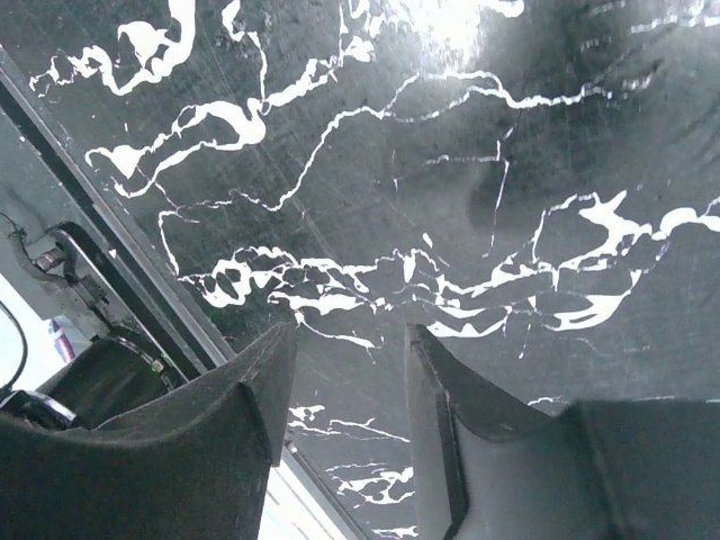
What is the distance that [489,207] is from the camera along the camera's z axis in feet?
0.558

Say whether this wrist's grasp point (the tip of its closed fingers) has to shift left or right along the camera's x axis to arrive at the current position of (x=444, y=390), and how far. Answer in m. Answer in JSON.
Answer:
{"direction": "right", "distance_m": 0.019}

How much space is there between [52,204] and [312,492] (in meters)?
0.250

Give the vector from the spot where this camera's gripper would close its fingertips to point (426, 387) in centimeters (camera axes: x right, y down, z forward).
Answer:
(1.7, 0.4, -5.5)

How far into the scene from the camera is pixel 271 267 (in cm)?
23.3

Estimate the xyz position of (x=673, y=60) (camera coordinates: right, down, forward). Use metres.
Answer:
(0.083, -0.055, 0.126)

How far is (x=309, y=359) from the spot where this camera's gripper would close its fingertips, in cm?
11.7

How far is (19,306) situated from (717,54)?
43.1cm

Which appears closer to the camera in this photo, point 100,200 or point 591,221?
point 591,221

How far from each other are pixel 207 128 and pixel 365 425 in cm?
17.6

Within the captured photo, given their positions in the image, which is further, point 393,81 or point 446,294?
point 446,294

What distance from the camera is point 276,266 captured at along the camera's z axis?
231mm

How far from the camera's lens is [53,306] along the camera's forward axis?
0.342 metres

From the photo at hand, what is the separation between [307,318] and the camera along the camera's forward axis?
0.243 meters

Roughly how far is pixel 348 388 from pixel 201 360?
0.343 feet

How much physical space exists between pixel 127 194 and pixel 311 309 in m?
0.109

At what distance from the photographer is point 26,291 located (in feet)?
1.136

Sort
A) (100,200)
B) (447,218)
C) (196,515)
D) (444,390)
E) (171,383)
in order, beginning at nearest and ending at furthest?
(196,515) → (444,390) → (447,218) → (100,200) → (171,383)

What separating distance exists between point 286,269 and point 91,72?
4.65 inches

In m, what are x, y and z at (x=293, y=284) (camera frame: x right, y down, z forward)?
(-0.032, 0.007, 0.233)

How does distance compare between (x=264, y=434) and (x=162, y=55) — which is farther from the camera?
(x=162, y=55)

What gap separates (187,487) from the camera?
0.062m

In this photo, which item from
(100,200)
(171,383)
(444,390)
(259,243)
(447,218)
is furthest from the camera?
(171,383)

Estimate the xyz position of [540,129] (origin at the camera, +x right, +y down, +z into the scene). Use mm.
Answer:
(56, -43, 149)

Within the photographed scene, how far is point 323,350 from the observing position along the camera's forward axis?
25.2 centimetres

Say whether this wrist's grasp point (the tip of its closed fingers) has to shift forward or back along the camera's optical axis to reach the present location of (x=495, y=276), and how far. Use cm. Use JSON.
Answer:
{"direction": "forward", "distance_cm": 3.6}

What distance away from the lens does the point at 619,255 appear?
0.527 feet
